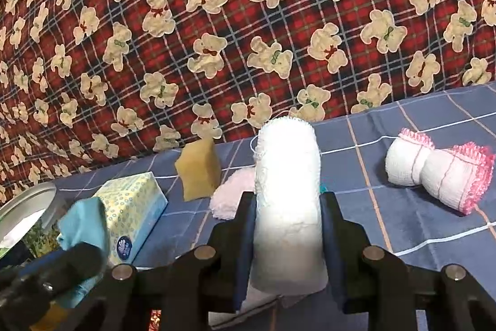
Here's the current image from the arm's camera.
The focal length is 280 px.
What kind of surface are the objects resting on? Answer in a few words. A blue checked fabric
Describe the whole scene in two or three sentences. A black gripper is around an upright white rolled cloth, above a blue checked fabric surface. A white and pink bundle lies to the right, while a patterned box, a yellowish-brown block-like item and a light blue cloth are to the left. Behind them is a dark red and green plaid fabric printed with teddy bears.
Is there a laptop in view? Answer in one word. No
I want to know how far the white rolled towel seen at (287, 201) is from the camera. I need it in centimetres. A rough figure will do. 11 centimetres
